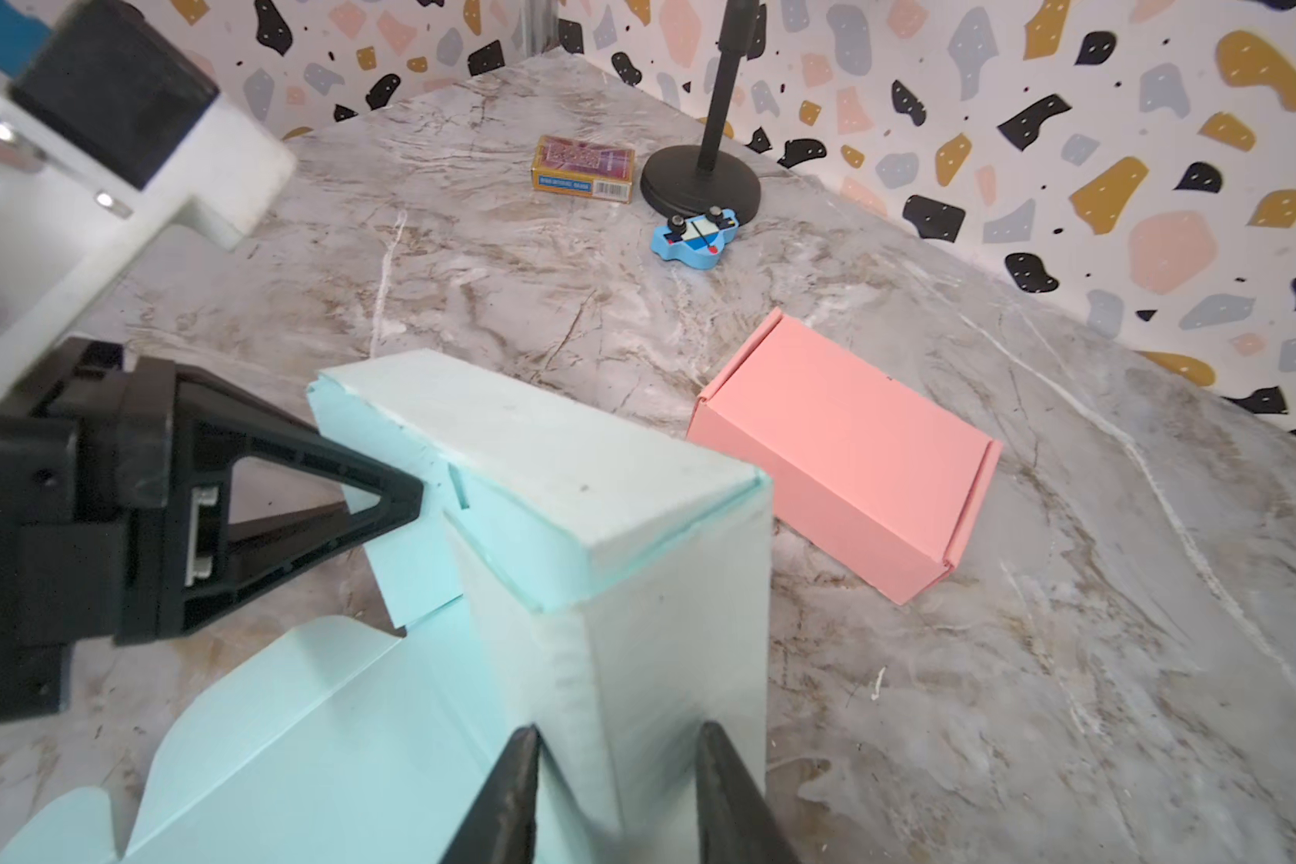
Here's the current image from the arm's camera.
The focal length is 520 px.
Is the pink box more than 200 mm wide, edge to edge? No
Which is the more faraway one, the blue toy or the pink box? The blue toy
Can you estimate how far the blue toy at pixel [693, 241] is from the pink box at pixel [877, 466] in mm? 232 mm
